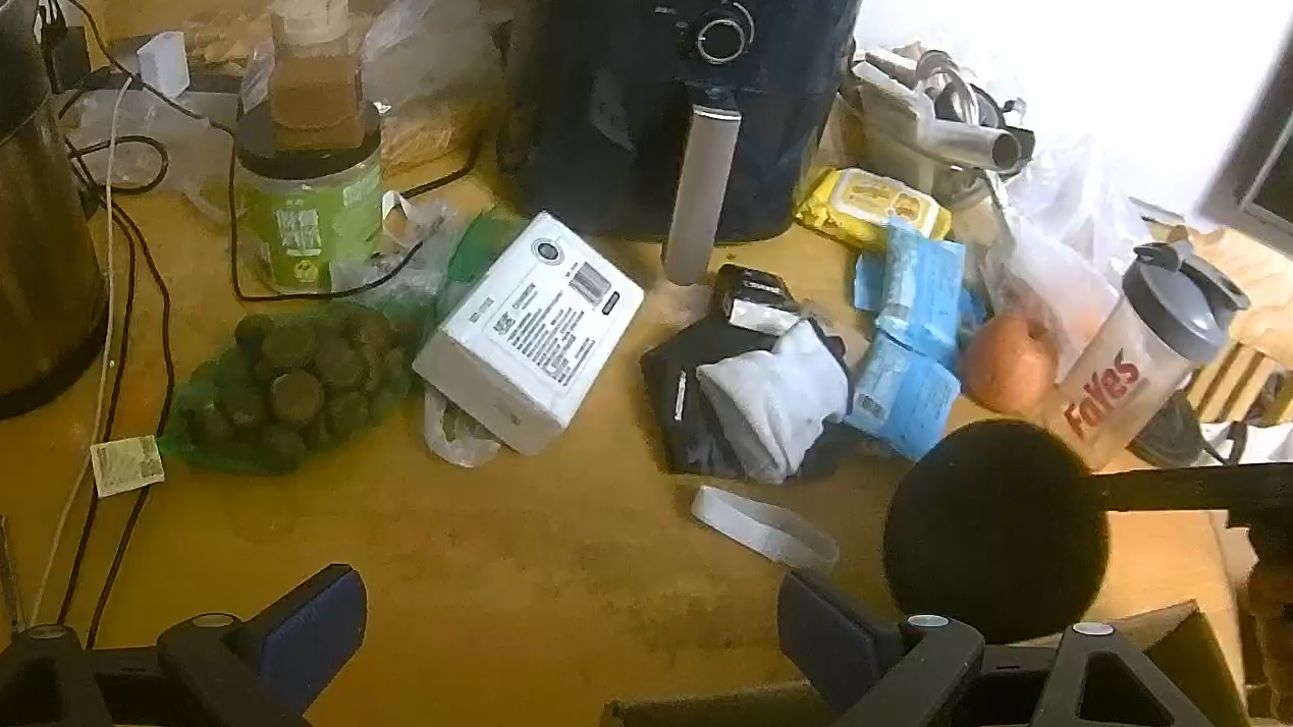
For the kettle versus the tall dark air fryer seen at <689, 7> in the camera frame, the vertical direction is down.
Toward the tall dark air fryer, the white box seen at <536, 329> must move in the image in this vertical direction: up.
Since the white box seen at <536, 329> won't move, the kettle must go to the right in the image to meet it.
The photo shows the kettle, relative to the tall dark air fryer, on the left.
